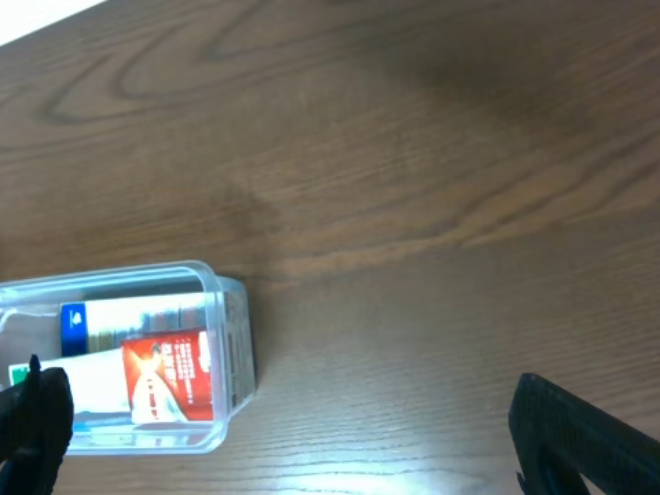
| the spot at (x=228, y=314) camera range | 349 mm |
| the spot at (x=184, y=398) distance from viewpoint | 328 mm |
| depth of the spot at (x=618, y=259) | 351 mm |
